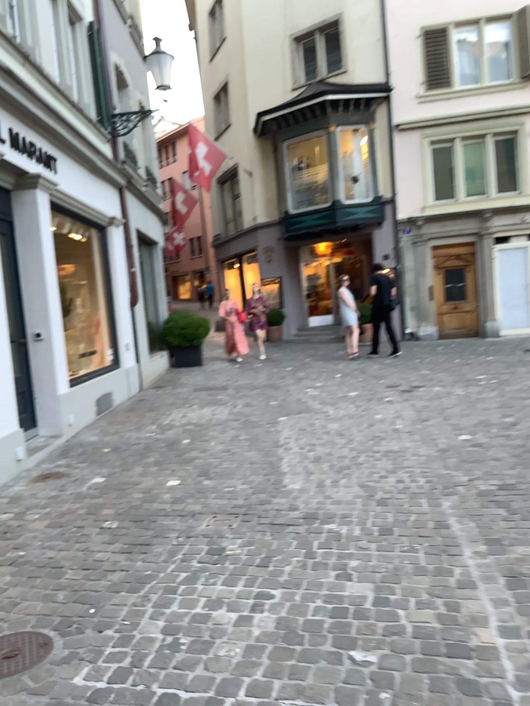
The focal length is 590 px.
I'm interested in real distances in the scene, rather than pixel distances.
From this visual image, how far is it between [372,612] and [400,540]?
28.3 inches

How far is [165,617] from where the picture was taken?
2504 mm

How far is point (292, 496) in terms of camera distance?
3.86 m

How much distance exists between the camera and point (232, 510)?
12.1 ft

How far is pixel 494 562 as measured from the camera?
2.82m

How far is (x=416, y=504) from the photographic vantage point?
358 centimetres

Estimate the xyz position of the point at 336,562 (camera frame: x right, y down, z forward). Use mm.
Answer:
(356, 1063, 2896)

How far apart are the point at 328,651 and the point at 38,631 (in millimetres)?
1208

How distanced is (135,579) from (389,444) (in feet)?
8.81

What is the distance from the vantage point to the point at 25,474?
474 centimetres

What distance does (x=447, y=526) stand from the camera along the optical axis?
3244 mm

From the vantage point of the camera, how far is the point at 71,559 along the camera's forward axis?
3.12 m

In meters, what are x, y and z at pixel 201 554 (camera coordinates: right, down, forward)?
(-0.32, 1.09, 3.08)

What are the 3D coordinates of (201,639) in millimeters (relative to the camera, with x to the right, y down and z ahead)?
(-244, 1157, 2326)

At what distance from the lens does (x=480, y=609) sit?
7.97ft
